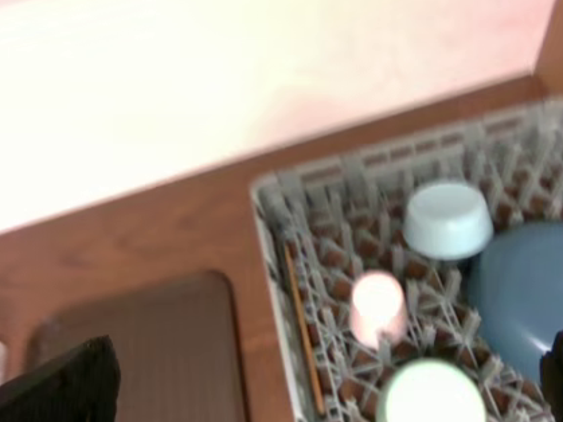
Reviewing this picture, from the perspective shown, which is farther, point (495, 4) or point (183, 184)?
point (183, 184)

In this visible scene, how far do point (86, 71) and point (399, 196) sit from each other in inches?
18.86

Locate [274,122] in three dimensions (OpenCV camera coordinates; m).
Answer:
(-0.009, -0.150, 0.747)

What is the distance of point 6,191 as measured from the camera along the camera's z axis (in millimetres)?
743

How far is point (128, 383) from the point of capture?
0.604 meters

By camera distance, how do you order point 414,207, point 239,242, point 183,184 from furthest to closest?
point 183,184 > point 239,242 > point 414,207

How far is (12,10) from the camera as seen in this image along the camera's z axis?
53.7cm

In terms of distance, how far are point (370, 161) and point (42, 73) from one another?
0.459 meters

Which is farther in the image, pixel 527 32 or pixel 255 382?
pixel 527 32

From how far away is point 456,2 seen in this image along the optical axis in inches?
24.88

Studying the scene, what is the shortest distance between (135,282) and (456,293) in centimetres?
47.6

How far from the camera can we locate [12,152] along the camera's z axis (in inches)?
27.05

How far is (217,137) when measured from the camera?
0.746 m

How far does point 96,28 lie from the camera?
0.568 meters

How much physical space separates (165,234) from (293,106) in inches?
11.72

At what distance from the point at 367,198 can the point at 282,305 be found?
24.2 cm

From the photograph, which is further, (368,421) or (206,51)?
(206,51)

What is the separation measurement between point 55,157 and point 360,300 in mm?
526

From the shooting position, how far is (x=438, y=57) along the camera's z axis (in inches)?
27.74

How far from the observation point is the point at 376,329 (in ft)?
1.624

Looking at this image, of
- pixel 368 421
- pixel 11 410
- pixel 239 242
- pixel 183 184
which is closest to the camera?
pixel 11 410

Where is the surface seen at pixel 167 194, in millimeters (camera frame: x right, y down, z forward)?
(-198, -29, 788)

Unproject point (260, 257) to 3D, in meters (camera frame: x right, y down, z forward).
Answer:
(-0.031, 0.071, 0.675)
